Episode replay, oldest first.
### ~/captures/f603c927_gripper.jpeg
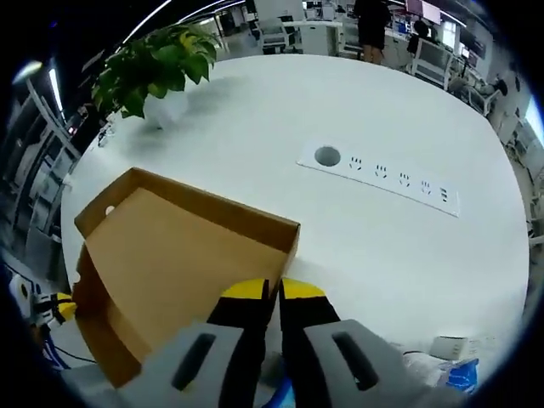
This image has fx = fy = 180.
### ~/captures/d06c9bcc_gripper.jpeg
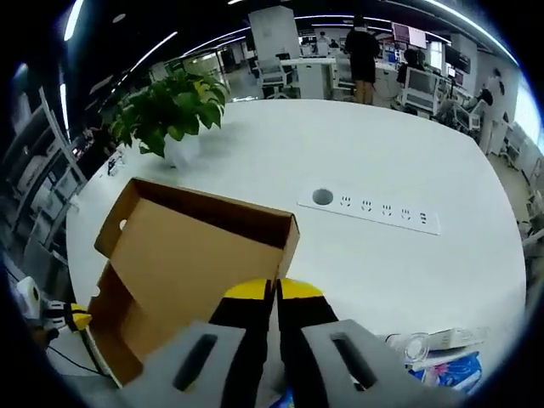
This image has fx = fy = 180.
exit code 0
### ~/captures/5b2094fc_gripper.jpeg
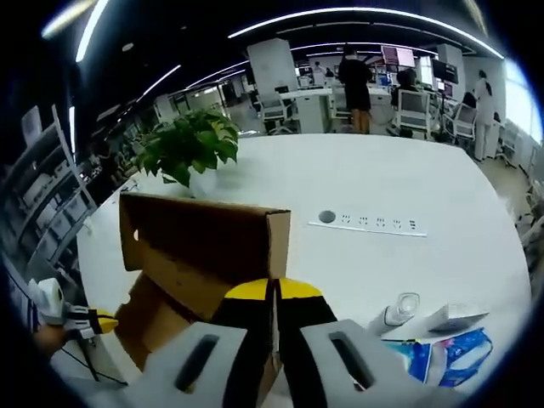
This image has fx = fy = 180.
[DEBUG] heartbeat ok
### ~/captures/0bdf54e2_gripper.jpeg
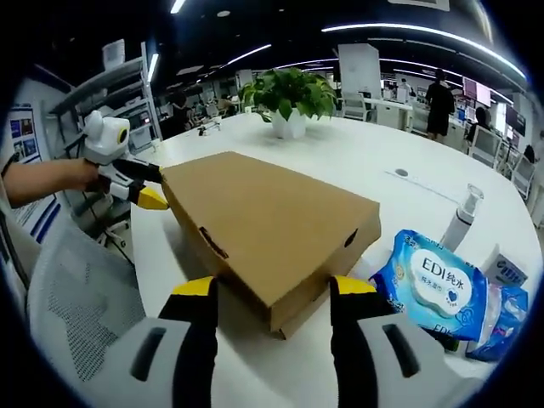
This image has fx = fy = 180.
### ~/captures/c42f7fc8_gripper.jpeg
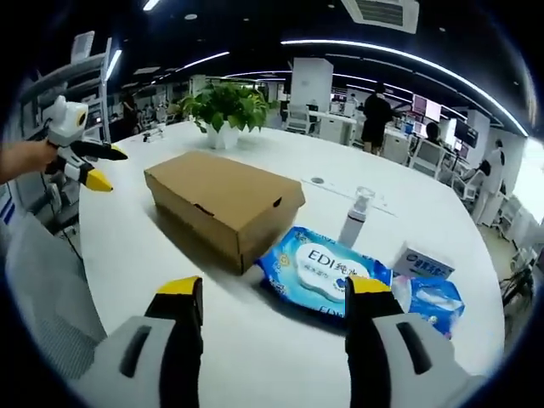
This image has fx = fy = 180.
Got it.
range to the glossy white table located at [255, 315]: 188 mm
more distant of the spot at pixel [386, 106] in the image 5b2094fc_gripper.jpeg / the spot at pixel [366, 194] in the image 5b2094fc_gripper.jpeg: The spot at pixel [386, 106] in the image 5b2094fc_gripper.jpeg
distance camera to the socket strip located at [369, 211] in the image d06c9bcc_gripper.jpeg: 292 mm
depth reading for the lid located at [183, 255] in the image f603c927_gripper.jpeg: 167 mm
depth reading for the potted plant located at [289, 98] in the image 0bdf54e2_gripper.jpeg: 546 mm
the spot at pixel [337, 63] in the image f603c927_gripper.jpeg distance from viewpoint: 470 mm
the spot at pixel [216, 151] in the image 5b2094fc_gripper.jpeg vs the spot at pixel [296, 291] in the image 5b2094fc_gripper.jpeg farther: The spot at pixel [216, 151] in the image 5b2094fc_gripper.jpeg
